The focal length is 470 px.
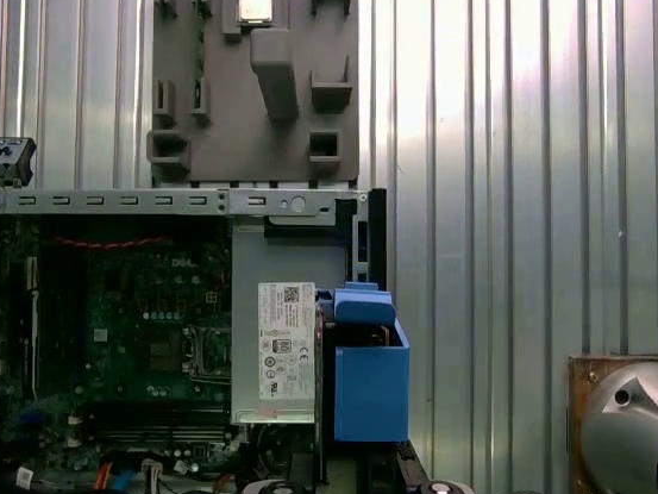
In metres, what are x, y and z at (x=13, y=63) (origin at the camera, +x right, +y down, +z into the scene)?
(-0.320, -0.186, 0.473)

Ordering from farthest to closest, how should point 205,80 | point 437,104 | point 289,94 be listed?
point 437,104
point 205,80
point 289,94

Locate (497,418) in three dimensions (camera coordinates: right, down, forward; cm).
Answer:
(17.0, 17.2, 46.8)

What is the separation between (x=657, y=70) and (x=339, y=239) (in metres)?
0.42

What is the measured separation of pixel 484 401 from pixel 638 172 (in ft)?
0.93

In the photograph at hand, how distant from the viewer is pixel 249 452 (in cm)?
43.3

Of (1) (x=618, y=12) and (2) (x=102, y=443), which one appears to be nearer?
(2) (x=102, y=443)

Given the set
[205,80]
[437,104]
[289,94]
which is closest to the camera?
[289,94]

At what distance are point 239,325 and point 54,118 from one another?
326mm

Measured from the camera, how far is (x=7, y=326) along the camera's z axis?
0.44 meters

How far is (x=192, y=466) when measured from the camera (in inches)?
17.08

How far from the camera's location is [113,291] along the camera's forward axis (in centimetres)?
44.9

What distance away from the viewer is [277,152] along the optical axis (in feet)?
1.54

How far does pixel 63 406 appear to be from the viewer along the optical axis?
0.44 m

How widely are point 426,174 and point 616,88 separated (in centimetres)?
21.9

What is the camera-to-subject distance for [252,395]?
1.014ft

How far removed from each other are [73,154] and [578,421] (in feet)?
1.87

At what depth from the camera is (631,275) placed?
476mm

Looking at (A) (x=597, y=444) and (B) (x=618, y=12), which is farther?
(B) (x=618, y=12)

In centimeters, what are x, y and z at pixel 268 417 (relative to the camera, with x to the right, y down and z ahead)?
(-4.0, 11.3, 30.9)

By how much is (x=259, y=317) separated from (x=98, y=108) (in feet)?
1.01

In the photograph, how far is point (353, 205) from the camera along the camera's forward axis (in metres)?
0.31
